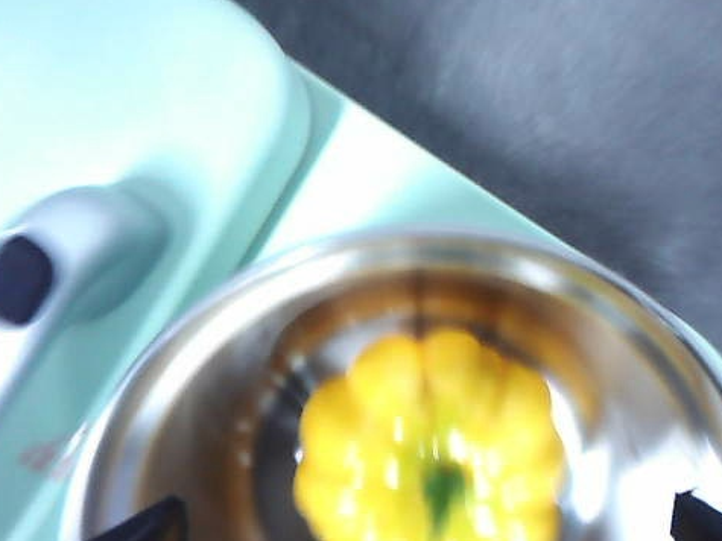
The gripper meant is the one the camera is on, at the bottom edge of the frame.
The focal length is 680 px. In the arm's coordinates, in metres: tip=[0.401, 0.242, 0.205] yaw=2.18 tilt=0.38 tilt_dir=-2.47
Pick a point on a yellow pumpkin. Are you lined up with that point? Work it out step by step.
Yellow pumpkin: at (429, 473)
Spot straight below the gripper: (435, 466)
Offset right in the image ≈ -0.002 m
Offset up in the image ≈ -0.002 m
Image right, in the arm's axes = (cos(yaw), sin(yaw)) = (cos(2.18), sin(2.18)) = (-0.572, 0.820)
Image up, in the arm's axes = (-sin(yaw), cos(yaw)) = (-0.820, -0.572)
Move = offset right × image right + offset up × image up = -0.002 × (-0.572, 0.820) + (-0.002) × (-0.820, -0.572) = (0.003, 0.000) m
New position = tip + move = (0.401, 0.242) + (0.003, 0.000) = (0.404, 0.242) m
Length of the move = √(0.003² + 0.000²) = 0.003 m
Lined up (within 0.02 m)? 0.003 < 0.02, so yes
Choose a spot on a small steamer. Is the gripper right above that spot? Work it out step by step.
Small steamer: at (157, 430)
Spot straight below the gripper: (435, 466)
Offset right in the image ≈ -0.063 m
Offset up in the image ≈ 0.011 m
Image right, in the arm's axes = (cos(yaw), sin(yaw)) = (cos(2.18), sin(2.18)) = (-0.572, 0.820)
Image up, in the arm's axes = (-sin(yaw), cos(yaw)) = (-0.820, -0.572)
Move = offset right × image right + offset up × image up = -0.063 × (-0.572, 0.820) + 0.011 × (-0.820, -0.572) = (0.027, -0.058) m
New position = tip + move = (0.401, 0.242) + (0.027, -0.058) = (0.428, 0.184) m
Length of the move = √(0.027² + (-0.058)²) = 0.064 m
Lined up (within 0.02 m)? 0.064 ≥ 0.02, so no
